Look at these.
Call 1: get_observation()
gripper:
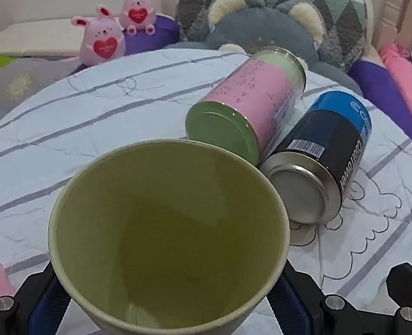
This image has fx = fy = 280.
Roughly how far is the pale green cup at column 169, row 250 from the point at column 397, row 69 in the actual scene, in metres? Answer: 1.043 m.
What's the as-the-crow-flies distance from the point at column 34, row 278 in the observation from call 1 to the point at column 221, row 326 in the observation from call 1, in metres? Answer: 0.065 m.
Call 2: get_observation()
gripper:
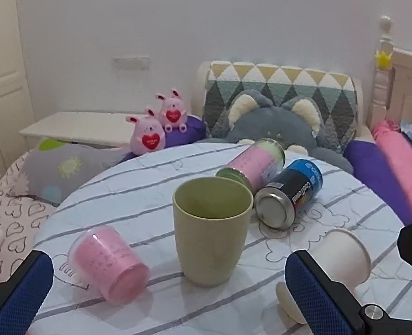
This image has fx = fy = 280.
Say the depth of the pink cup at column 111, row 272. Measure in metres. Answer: 0.242 m.
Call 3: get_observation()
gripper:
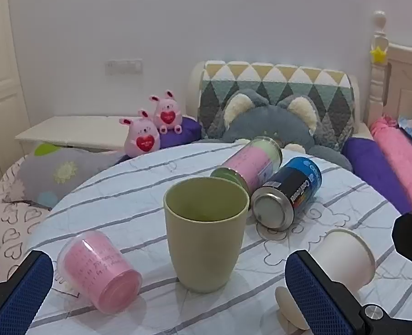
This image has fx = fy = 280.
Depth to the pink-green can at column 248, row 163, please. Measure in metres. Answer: 0.400 m.
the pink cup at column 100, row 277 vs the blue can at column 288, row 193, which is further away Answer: The blue can.
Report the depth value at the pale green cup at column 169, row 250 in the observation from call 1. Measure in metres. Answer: 0.142 m.
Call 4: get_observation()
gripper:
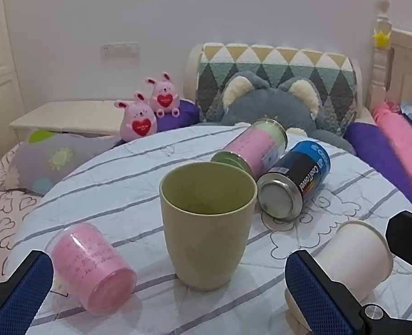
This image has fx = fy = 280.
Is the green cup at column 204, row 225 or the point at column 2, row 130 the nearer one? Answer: The green cup at column 204, row 225.
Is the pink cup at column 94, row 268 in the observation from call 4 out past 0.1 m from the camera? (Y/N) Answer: Y.
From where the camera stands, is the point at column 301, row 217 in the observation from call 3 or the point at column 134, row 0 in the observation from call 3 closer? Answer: The point at column 301, row 217 in the observation from call 3.
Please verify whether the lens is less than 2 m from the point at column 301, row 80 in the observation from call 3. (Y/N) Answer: Y.
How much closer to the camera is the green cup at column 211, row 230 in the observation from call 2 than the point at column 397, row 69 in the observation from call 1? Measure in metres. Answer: 0.548 m.
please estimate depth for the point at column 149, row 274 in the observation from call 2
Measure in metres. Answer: 0.278 m.
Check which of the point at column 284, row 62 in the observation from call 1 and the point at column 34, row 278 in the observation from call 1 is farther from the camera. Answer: The point at column 284, row 62 in the observation from call 1.
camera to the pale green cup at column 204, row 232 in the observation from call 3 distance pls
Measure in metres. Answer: 0.228 m.
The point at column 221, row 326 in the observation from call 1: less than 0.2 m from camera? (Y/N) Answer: Y.
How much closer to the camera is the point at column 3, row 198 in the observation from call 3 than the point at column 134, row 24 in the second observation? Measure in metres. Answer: 0.189 m.
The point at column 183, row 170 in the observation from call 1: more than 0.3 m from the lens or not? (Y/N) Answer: N.
